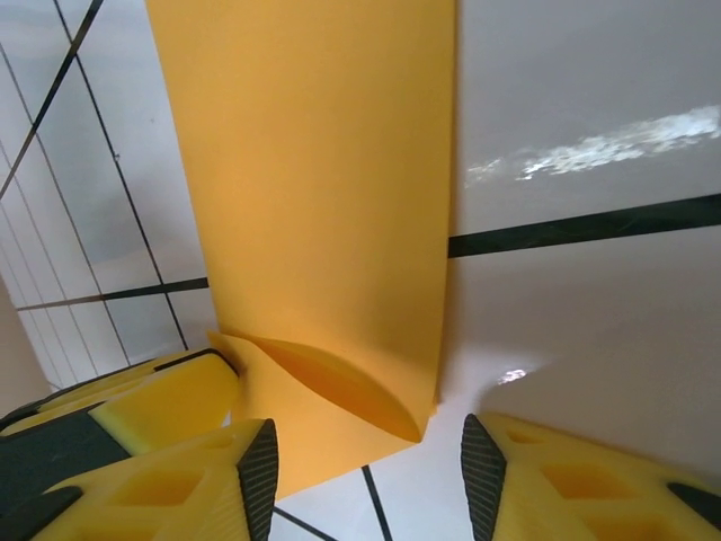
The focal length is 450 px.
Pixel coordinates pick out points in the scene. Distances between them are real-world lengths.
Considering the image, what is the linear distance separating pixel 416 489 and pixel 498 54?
102 mm

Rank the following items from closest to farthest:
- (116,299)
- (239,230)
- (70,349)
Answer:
(239,230), (116,299), (70,349)

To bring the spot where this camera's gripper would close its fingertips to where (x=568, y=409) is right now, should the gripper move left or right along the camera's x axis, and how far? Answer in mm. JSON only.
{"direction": "right", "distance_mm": 35}

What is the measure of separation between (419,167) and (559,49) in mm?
29

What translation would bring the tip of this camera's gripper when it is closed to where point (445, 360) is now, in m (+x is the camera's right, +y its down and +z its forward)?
(0.016, -0.016, 0.002)

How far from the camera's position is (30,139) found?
0.842 ft

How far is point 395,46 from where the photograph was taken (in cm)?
7.7

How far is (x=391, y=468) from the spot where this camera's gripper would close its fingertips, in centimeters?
3.3

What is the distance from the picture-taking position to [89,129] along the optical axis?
0.621 feet

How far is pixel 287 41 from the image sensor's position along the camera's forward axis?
0.094 meters

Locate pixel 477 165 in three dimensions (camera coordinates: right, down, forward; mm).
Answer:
(20, -19, 75)

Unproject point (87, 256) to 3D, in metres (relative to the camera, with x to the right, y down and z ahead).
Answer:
(-0.158, -0.011, 0.255)

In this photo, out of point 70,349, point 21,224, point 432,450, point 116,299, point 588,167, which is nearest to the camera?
point 588,167

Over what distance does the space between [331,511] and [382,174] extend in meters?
0.120

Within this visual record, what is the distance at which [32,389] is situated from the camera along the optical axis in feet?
1.891

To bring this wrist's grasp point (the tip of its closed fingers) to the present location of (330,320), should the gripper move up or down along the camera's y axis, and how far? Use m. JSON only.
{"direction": "up", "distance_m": 0.023}

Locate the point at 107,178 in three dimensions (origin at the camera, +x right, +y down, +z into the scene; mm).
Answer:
(-111, -42, 193)

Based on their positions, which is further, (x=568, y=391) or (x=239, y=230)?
(x=239, y=230)

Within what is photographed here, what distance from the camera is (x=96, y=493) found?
0.204 feet

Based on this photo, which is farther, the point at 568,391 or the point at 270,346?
the point at 270,346

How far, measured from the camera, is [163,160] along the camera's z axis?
152 millimetres

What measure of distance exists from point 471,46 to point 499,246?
0.033 m

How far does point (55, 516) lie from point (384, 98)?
0.268 feet

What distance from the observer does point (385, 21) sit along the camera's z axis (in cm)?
7.7

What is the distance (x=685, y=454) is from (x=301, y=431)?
0.329 feet

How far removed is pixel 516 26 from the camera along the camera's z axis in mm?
64

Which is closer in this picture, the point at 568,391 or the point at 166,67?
the point at 568,391
